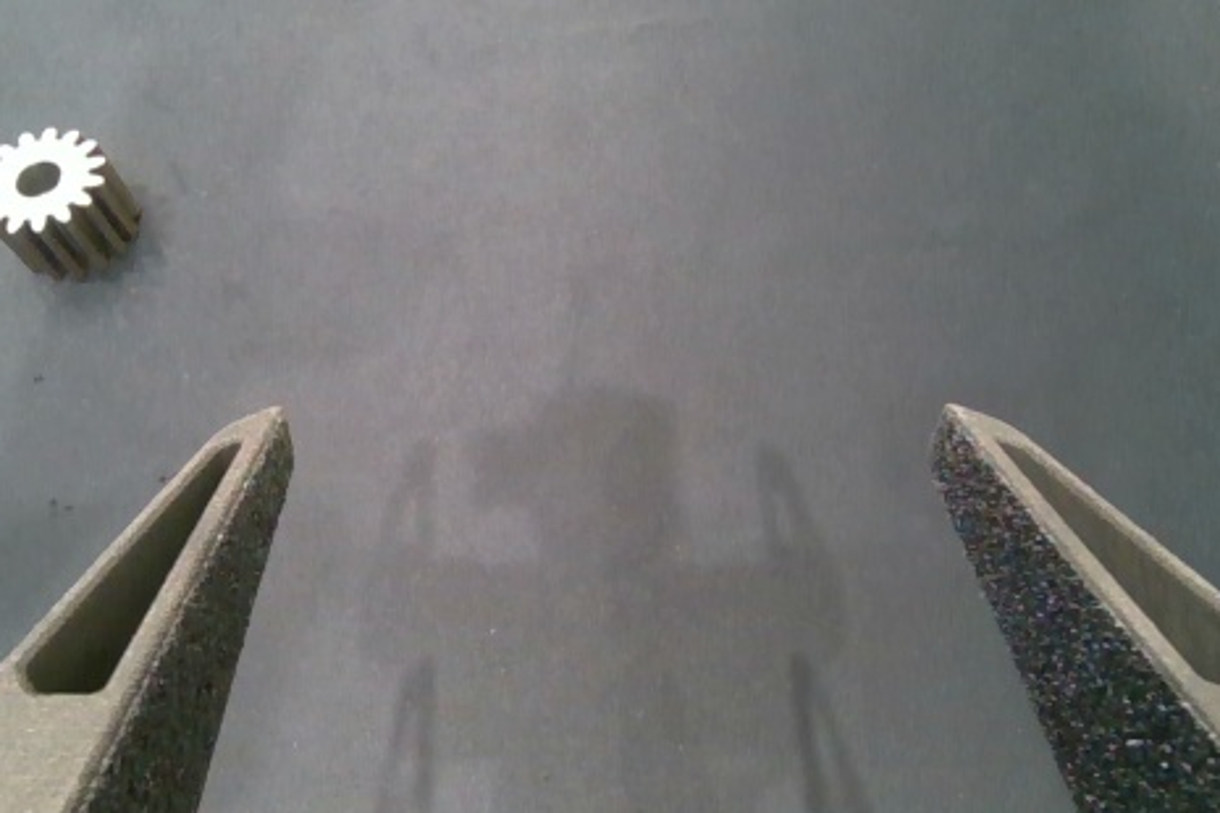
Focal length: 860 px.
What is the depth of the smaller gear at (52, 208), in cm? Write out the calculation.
Physical size ≈ 4.0 cm
Edge pixels: (9, 246), (106, 161)
Apparent size = √((106 − 9)² + (246 − 161)²) = 129 px
Distance from the camera = focal length × physical size / apparent size = 860 × 4.0 / 129 = 26.7 cm
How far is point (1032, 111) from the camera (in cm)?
29.4
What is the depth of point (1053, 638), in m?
0.10
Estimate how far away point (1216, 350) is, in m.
0.26
